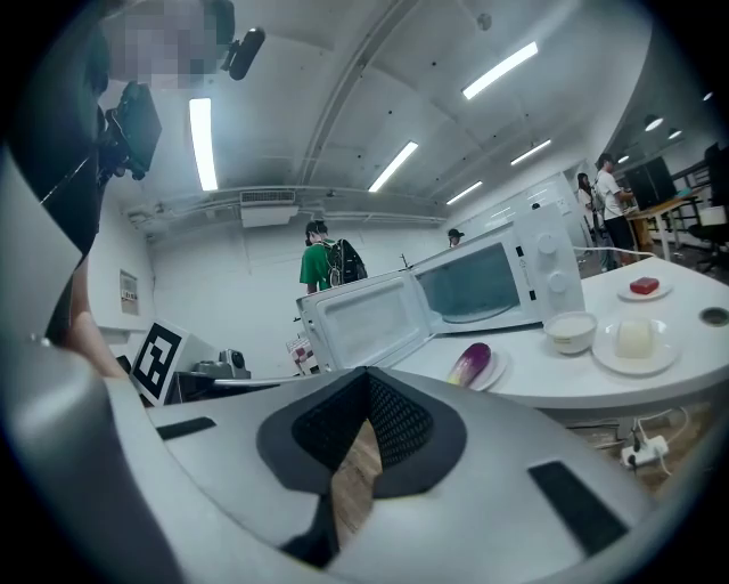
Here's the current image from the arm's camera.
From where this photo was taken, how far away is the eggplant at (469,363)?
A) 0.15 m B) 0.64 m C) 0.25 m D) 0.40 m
C

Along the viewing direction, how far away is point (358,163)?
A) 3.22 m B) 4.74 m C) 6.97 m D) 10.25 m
A

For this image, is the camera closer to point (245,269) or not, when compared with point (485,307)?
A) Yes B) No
B

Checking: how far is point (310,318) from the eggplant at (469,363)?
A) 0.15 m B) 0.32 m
B

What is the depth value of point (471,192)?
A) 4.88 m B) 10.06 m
A

